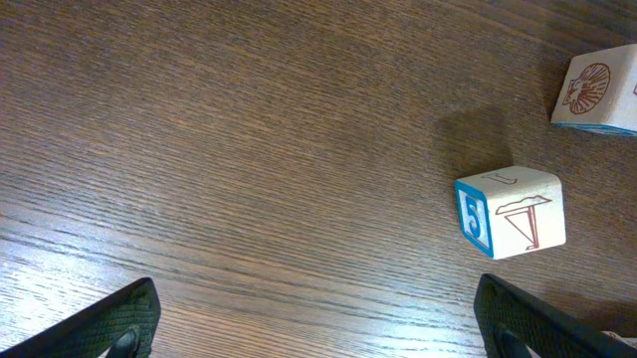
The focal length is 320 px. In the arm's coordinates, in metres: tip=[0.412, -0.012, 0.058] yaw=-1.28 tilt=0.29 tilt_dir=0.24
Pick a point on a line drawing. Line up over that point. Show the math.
Line drawing: pixel (523, 207)
Going straight down, the gripper lands at: (315, 224)
Gap right in the picture: about 0.082 m
Gap up in the picture: about 0.017 m
Picture right, in the arm's axes = (cos(yaw), sin(yaw)) = (cos(-1.28), sin(-1.28)) = (0.287, -0.958)
Picture up, in the arm's axes = (-sin(yaw), cos(yaw)) = (0.958, 0.287)
Move = gap right * picture right + gap up * picture up = 0.082 * (0.287, -0.958) + 0.017 * (0.958, 0.287) = (0.040, -0.074) m
New position = tip + move = (0.412, -0.012) + (0.040, -0.074) = (0.452, -0.086) m
Distance to move = sqrt(0.040^2 + (-0.074)^2) = 0.084 m
Already lined up (within 0.02 m)? 0.084 >= 0.02, so no
